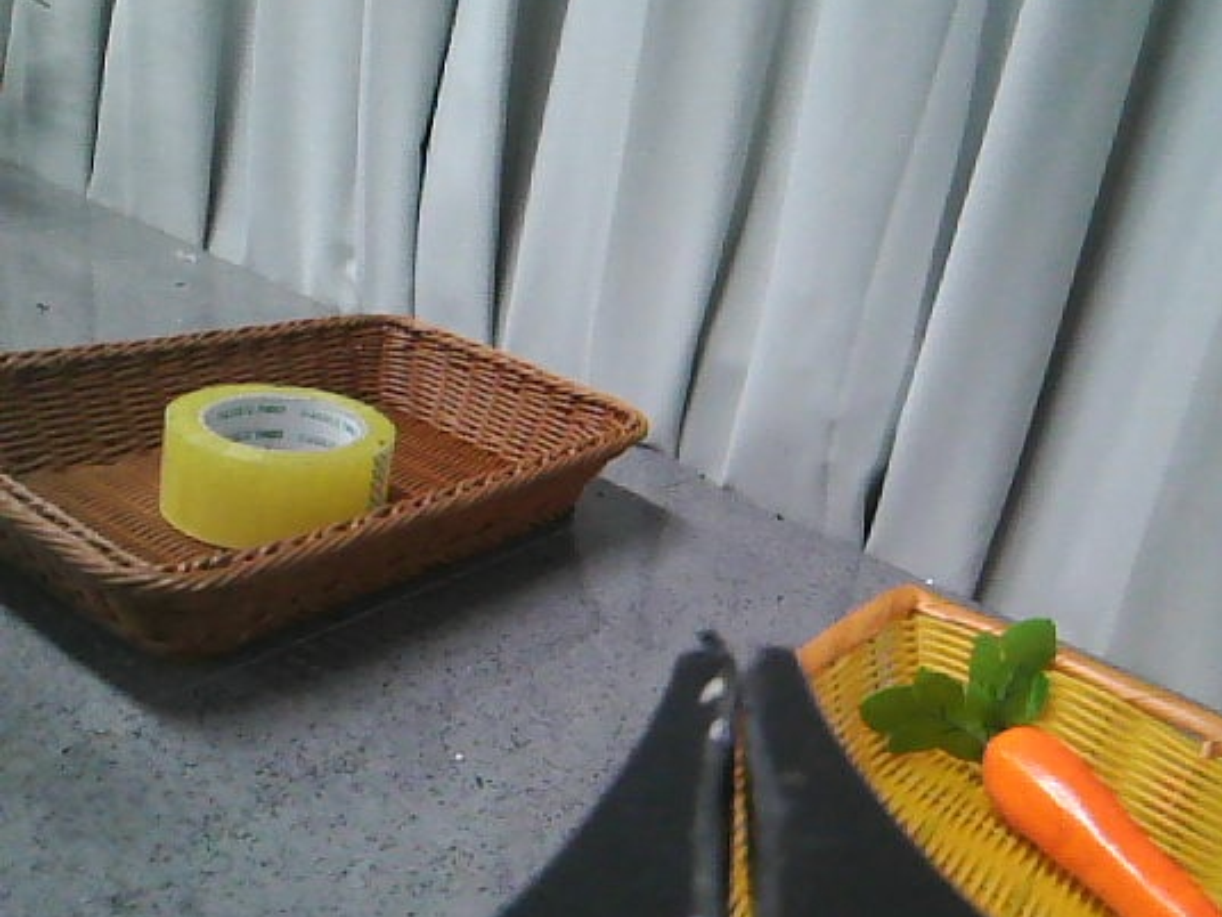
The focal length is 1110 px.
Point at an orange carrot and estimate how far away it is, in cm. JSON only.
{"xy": [1045, 790], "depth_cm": 46.0}
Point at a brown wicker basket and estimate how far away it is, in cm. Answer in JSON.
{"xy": [504, 441], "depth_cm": 72.5}
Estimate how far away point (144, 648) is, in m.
0.478
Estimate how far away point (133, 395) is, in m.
0.625
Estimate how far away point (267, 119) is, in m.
0.959
